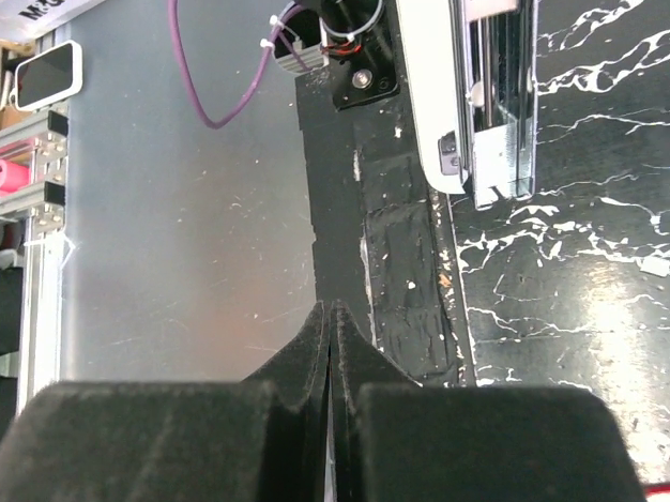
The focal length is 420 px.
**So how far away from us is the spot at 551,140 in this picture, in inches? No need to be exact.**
roughly 14 inches

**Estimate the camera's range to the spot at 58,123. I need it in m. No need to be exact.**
roughly 0.61 metres

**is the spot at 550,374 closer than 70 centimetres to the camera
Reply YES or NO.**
YES

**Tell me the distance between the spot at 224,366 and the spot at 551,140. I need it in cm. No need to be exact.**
roughly 38 centimetres

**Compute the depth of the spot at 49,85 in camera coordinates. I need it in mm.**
roughly 630 millimetres

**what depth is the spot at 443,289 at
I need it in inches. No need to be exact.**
roughly 15 inches

